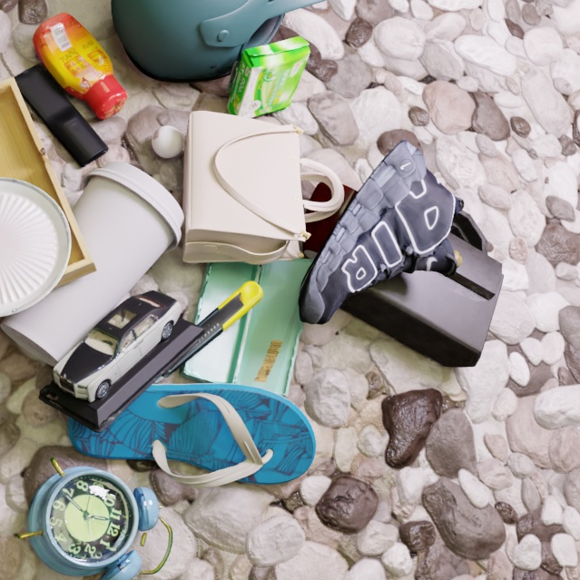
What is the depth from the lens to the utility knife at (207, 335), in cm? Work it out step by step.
Edge pixels: (161, 374), (260, 286)
Real size across the view ≈ 15.7 cm
Size in the image = √((260 - 161)² + (374 - 286)²) = 132 px
Focal length ≈ 830 px
Depth = focal length · real size / size in the image = 830 · 15.7 / 132 = 98.7 cm
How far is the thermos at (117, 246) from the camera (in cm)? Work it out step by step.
Edge pixels: (159, 182), (12, 340)
Real size across the view ≈ 24.3 cm
Size in the image = √((159 - 12)² + (340 - 182)²) = 216 px
Depth = focal length · real size / size in the image = 830 · 24.3 / 216 = 93.4 cm
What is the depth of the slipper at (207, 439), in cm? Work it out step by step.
Edge pixels: (68, 420), (313, 461)
Real size across the view ≈ 27.9 cm
Size in the image = √((313 - 68)² + (461 - 420)²) = 248 px
Depth = focal length · real size / size in the image = 830 · 27.9 / 248 = 93.4 cm
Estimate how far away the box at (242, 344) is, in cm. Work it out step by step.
Edge pixels: (306, 259), (275, 393)
Real size across the view ≈ 16.9 cm
Size in the image = √((306 - 275)² + (393 - 259)²) = 138 px
Depth = focal length · real size / size in the image = 830 · 16.9 / 138 = 101.6 cm
